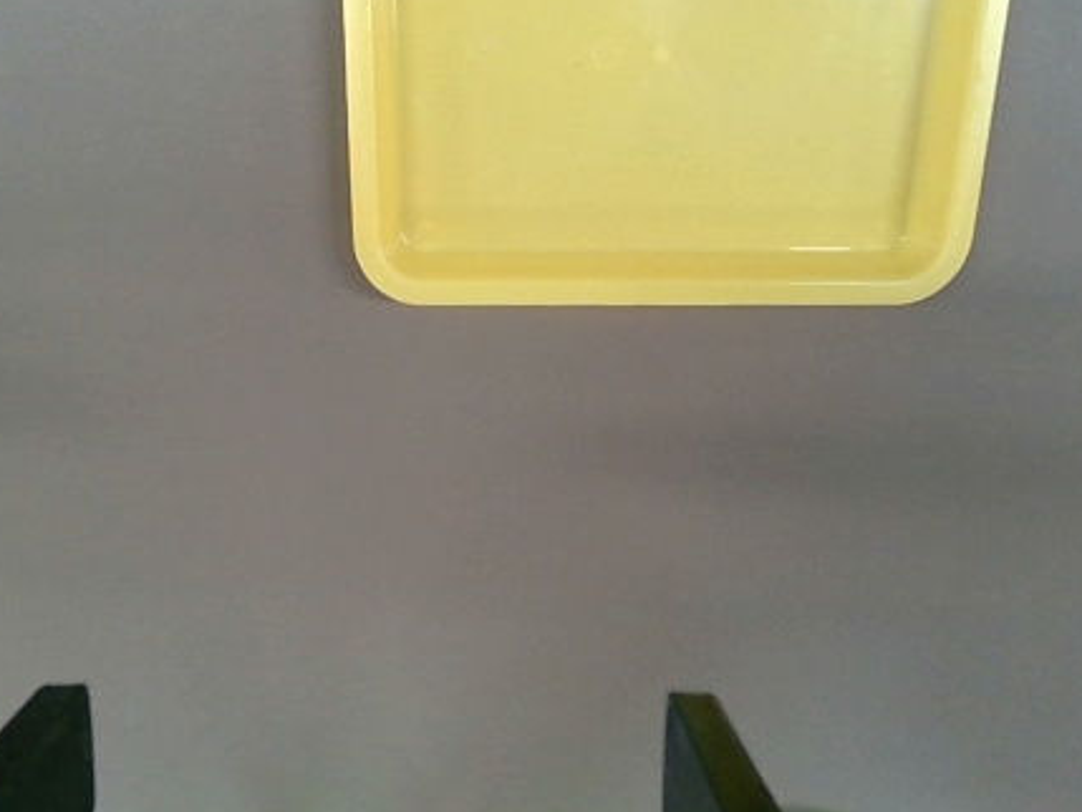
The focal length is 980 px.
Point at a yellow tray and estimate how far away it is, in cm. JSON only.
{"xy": [679, 11], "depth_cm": 51.3}
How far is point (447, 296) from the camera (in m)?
0.540
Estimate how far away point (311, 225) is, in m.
0.554
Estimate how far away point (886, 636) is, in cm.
62.3
